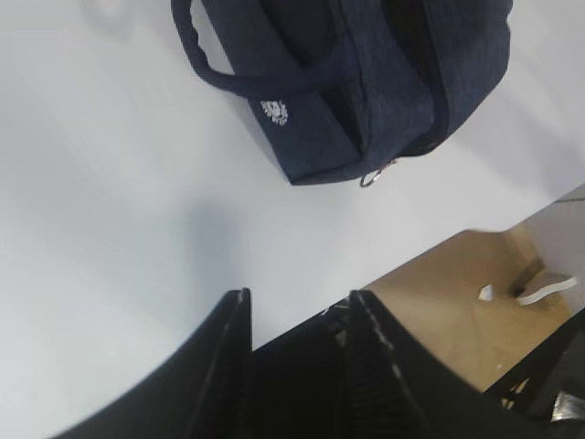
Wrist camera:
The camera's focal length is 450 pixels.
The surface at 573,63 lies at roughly 53 centimeters from the camera.
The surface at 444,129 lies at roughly 29 centimeters from the camera.
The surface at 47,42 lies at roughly 35 centimeters from the camera.
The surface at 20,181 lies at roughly 34 centimeters from the camera.
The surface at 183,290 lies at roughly 38 centimeters from the camera.
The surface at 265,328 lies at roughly 40 centimeters from the camera.
